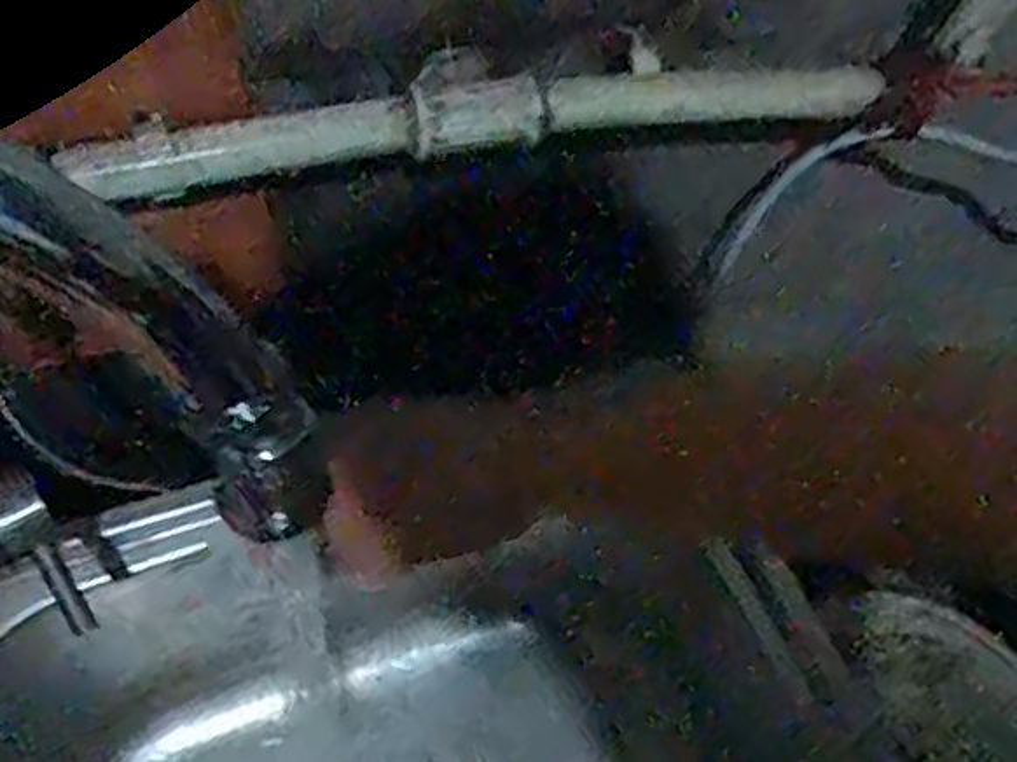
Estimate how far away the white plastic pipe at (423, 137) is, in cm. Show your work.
Opposite edges: (59, 170), (879, 72)
Actual span ≈ 39.2 cm
Apparent span = √((879 - 59)² + (170 - 72)²) = 826 px
Focal length ≈ 1030 px
Depth = focal length · actual span / apparent span = 1030 · 39.2 / 826 = 48.9 cm
